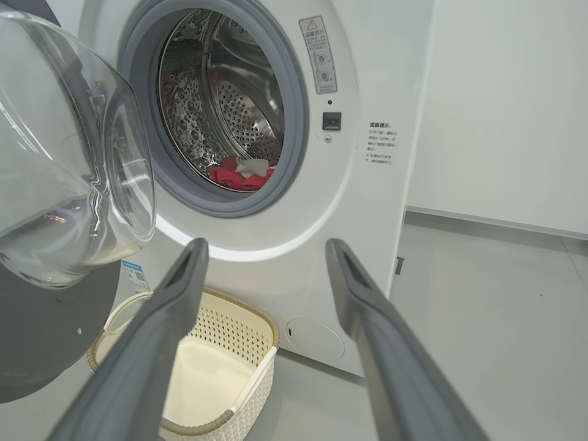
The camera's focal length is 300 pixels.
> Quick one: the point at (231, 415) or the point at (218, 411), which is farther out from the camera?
point at (218, 411)
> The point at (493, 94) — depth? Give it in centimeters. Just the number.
81.3
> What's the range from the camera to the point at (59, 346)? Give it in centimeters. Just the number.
25.3
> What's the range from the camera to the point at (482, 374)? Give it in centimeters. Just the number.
57.6
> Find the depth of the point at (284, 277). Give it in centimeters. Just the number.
49.0
